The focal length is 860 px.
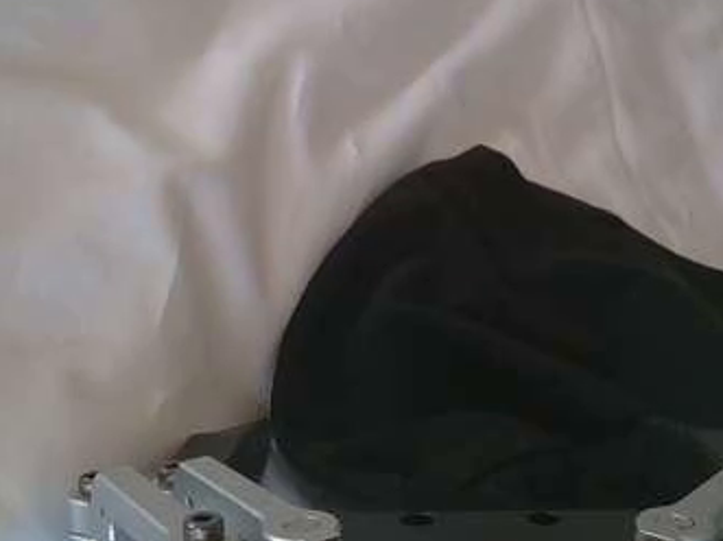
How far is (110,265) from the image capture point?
19.2 cm

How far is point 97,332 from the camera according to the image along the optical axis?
18.0 cm

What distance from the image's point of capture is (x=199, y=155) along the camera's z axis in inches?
8.81

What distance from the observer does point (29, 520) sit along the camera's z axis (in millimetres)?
151

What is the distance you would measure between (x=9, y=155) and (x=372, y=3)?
8.36 inches

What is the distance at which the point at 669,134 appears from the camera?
47.4 cm

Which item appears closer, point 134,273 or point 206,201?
point 134,273

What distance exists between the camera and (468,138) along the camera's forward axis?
333 mm

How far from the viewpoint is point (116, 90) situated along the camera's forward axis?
233mm

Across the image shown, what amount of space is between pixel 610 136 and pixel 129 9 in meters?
0.246

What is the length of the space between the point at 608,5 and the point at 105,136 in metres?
0.439

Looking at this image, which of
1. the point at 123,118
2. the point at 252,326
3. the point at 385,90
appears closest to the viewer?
the point at 252,326

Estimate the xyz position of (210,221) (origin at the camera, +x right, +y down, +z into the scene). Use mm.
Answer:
(-36, -12, 212)

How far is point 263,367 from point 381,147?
10.4 cm

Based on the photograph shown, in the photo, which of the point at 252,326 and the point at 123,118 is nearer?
the point at 252,326

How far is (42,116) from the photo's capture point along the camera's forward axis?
0.212 m

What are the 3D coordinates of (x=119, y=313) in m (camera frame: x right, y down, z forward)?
(-0.051, 0.009, 0.185)

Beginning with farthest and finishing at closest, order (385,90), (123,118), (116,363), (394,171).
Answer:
(385,90) > (394,171) > (123,118) > (116,363)

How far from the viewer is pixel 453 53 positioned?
1.236ft

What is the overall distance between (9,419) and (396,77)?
0.213m

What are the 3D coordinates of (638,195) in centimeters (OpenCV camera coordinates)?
(13.0, -3.5, 39.6)

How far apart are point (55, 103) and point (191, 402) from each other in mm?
87

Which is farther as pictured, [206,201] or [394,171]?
[394,171]
